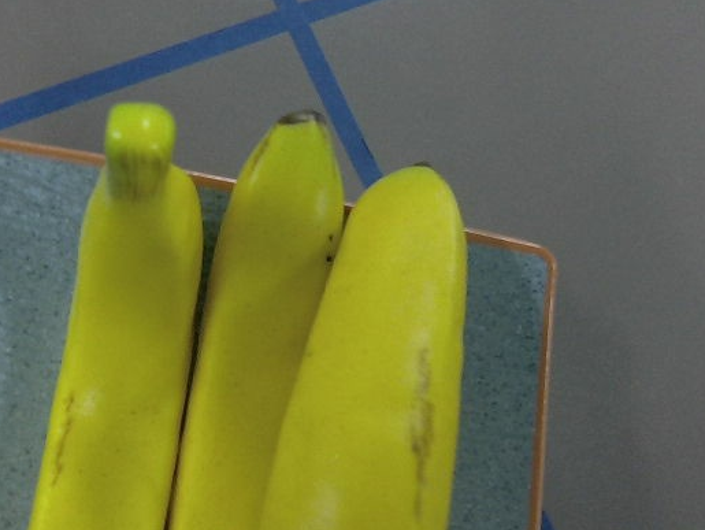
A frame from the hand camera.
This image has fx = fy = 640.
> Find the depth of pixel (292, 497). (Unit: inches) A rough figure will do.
5 inches
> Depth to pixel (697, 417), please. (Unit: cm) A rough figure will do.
29 centimeters
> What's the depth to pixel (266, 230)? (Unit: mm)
162 millimeters
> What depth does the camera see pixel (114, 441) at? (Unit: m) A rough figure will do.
0.14 meters
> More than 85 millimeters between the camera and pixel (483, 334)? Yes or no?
yes
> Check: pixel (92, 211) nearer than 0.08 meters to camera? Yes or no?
no
